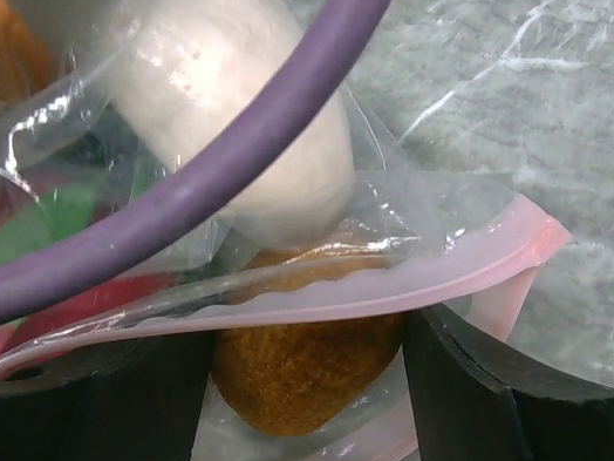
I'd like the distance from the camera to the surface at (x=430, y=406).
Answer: Looks like 107 millimeters.
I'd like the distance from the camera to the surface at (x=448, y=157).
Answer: Looks like 171 millimeters.
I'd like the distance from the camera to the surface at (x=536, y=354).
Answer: Looks like 156 millimeters.
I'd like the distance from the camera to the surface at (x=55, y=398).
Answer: Looks like 63 millimeters.
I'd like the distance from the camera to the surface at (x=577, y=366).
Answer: Looks like 153 millimeters.
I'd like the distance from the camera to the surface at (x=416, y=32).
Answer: Looks like 181 millimeters.
